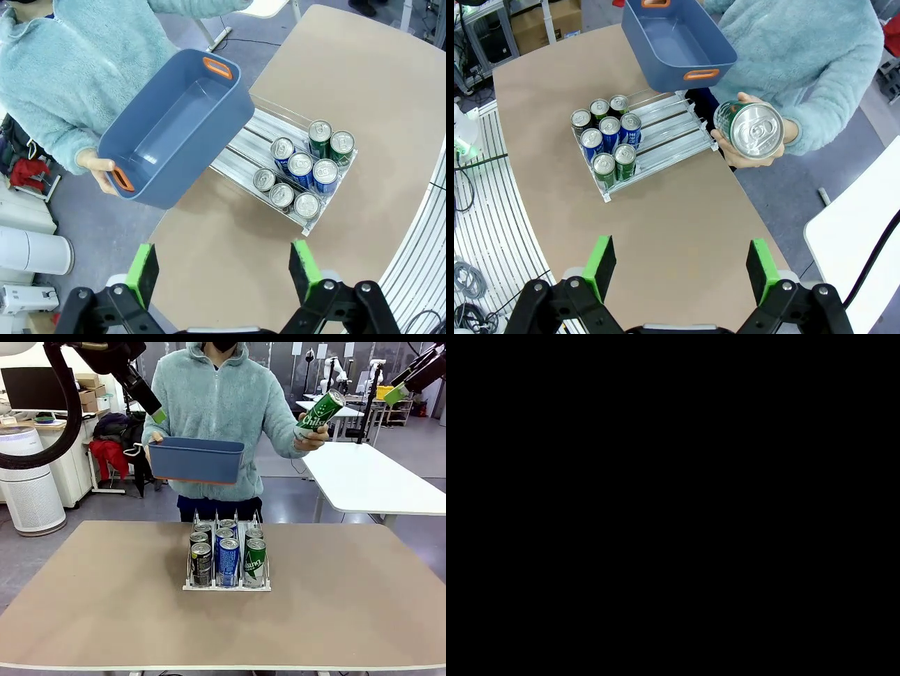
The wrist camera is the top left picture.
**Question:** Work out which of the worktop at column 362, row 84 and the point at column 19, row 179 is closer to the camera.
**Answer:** worktop at column 362, row 84

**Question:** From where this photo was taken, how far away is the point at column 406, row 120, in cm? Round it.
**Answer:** 55

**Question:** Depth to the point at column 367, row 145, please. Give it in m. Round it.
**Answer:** 0.58

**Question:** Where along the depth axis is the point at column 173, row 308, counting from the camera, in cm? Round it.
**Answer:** 64

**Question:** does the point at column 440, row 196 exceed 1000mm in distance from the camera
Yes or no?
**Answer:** no

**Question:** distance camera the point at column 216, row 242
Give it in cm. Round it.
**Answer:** 66

